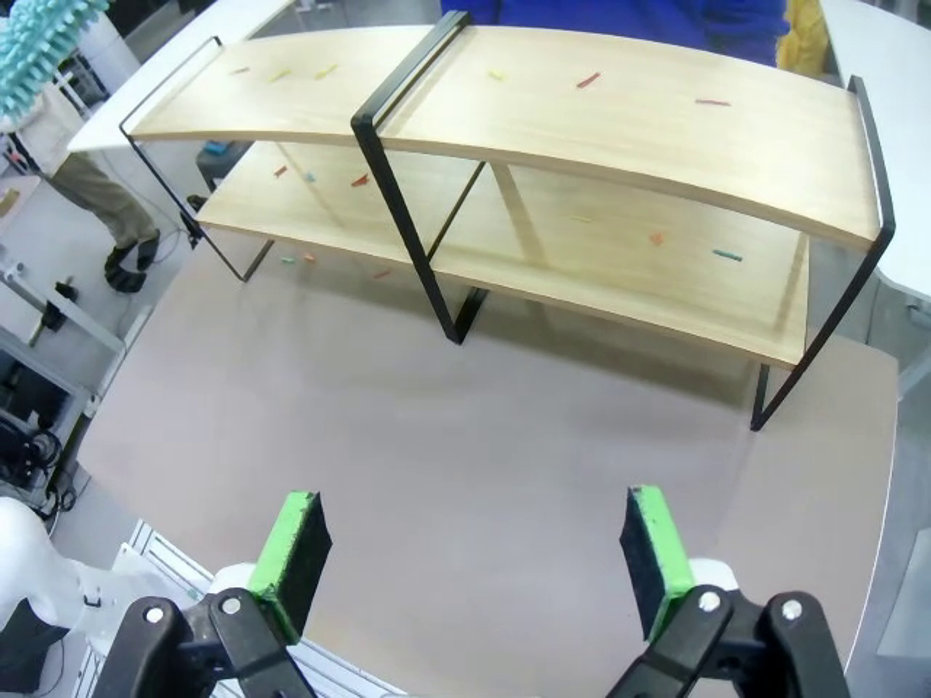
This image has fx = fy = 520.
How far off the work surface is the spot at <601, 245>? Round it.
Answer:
16 centimeters.
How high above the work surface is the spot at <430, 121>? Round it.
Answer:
34 centimeters.
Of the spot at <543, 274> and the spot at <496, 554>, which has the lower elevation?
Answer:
The spot at <496, 554>.
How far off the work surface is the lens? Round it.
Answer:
59 centimeters.
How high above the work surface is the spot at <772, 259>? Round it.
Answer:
16 centimeters.
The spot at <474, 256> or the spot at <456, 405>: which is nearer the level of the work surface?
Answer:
The spot at <456, 405>.
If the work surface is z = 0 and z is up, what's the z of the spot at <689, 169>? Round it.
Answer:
34 centimeters.
